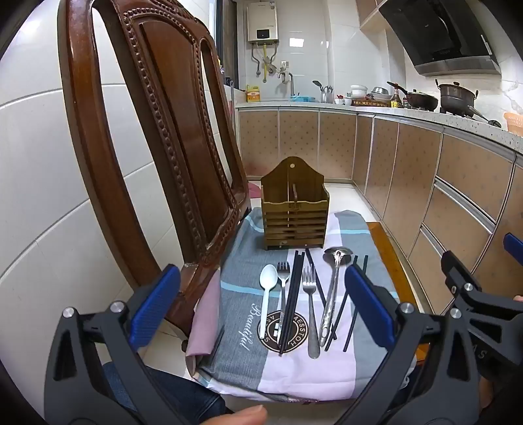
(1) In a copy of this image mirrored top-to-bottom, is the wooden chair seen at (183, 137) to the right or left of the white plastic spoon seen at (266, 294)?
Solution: left
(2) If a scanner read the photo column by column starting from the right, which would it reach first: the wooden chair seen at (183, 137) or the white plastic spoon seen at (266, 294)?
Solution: the white plastic spoon
